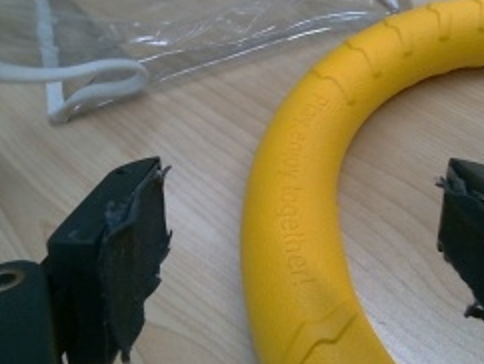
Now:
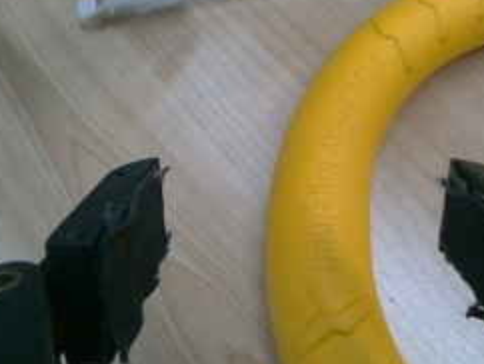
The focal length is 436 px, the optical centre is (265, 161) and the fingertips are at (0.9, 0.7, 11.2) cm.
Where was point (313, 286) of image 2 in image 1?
[292, 301]
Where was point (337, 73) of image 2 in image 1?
[286, 113]
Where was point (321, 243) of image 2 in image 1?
[293, 259]
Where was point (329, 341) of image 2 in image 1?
[316, 352]
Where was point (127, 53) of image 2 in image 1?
[94, 139]
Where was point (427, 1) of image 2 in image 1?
[355, 46]
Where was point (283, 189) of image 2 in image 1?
[251, 218]
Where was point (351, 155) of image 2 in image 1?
[310, 178]
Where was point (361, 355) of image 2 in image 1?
[351, 361]
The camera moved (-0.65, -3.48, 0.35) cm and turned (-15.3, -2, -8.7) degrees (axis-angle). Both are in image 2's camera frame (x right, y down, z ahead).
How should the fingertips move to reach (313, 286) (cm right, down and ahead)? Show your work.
In image 1: (292, 301)
Lens distortion: small
Without the rotation = (292, 301) rotated by (15.3, 2, 8.7) degrees = (294, 184)
Parallax in y = 184 - 286 = -102 px
Pixels from centre = 184 - 161 = 23 px
Depth = (focal length × move down - pixels from centre × move ahead) / parallax = (436 × (-3.48) - 23 × 0.35) / (-102) = (-1517.28 - 8.05) / (-102) = -1525.33 / (-102) = 15.0 cm
Right of the camera = (x - centre x) × depth / focal length = (313 - 265) × 15.0 / 436 = 1.7 cm
Down from the camera = (y - centre y) × depth / focal length = (286 - 161) × 15.0 / 436 = 4.3 cm
From the fingertips = (right, down, depth) - fingertips = (1.7, 4.3, 15.0) - (0.9, 0.7, 11.2) = (0.8, 3.6, 3.8) cm
Would closing now pinch that exact spot? no
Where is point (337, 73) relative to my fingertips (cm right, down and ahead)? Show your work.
In image 1: (286, 113)
Lens distortion: small
Without the rotation = (286, 113) rotated by (15.3, 2, 8.7) degrees = (320, -6)
Parallax in y = -6 - 73 = -79 px
Pixels from centre = -6 - 161 = -167 px
Depth = (focal length × move down - pixels from centre × move ahead) / parallax = (436 × (-3.48) - (-167) × 0.35) / (-79) = (-1517.28 - (-58.45)) / (-79) = -1458.83 / (-79) = 18.5 cm
Right of the camera = (x - centre x) × depth / focal length = (337 - 265) × 18.5 / 436 = 3.1 cm
Down from the camera = (y - centre y) × depth / focal length = (73 - 161) × 18.5 / 436 = -3.7 cm
From the fingertips = (right, down, depth) - fingertips = (3.1, -3.7, 18.5) - (0.9, 0.7, 11.2) = (2.2, -4.4, 7.3) cm
Would closing now pinch that exact spot? no
